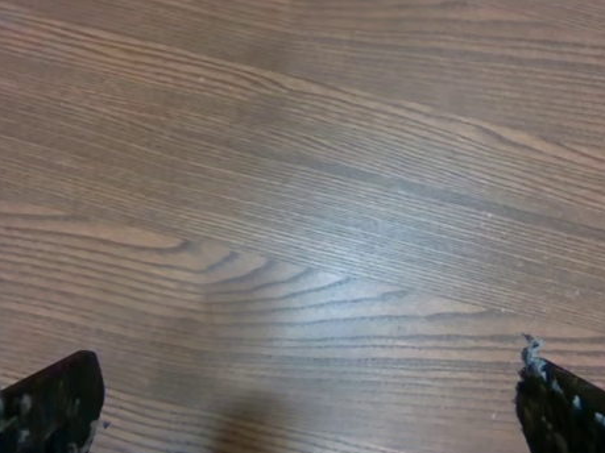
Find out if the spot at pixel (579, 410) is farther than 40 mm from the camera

Yep.

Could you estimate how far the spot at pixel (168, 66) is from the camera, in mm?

371 mm.

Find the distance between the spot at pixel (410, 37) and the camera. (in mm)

391 mm.

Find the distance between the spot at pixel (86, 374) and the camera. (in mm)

91 mm.

